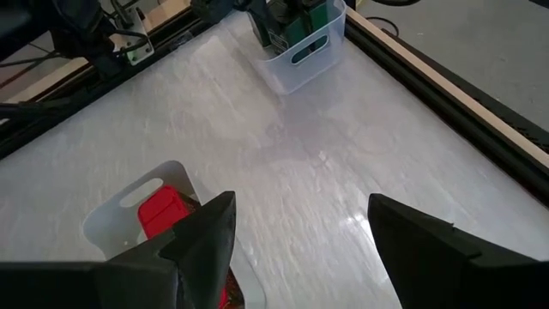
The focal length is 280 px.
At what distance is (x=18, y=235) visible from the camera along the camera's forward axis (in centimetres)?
44.4

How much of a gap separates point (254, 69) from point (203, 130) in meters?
0.133

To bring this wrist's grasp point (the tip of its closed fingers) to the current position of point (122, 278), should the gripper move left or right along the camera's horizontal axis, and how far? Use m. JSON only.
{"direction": "left", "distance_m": 0.033}

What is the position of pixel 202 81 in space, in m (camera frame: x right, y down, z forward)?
(-0.131, -0.131, 0.491)

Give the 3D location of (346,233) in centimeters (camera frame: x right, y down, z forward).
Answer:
(7.8, 8.7, 31.3)

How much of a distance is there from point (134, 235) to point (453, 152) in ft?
1.347

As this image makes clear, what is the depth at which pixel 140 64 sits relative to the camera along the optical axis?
1.790 feet

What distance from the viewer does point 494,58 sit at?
132.3 centimetres

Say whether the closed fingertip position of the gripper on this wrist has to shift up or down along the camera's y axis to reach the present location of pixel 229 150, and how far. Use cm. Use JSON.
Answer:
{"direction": "up", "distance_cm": 2.7}

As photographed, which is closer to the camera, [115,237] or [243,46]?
[115,237]

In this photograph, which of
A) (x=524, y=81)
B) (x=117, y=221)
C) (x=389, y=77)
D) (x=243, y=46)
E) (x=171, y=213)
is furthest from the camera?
(x=524, y=81)

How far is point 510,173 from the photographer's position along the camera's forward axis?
0.964ft

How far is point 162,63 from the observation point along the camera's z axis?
0.547 m

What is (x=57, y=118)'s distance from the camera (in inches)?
21.03

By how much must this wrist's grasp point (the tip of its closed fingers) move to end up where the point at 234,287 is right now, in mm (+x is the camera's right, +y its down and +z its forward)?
(-48, 95, 134)

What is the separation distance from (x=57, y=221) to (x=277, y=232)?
1.189 feet

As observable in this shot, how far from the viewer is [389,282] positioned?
0.281 meters

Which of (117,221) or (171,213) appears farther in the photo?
(117,221)

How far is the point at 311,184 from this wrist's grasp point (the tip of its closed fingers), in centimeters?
24.4

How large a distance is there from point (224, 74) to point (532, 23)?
1.664 metres

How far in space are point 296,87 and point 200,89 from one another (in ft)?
0.572

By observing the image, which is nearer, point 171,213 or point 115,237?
point 171,213

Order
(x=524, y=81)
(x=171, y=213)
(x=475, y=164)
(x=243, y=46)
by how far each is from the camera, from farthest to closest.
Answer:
(x=524, y=81) → (x=243, y=46) → (x=475, y=164) → (x=171, y=213)

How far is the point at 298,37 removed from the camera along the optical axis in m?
0.391

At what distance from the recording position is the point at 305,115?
0.400 meters

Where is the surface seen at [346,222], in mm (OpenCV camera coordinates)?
(79, 76, 319)

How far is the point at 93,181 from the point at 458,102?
21.28 inches
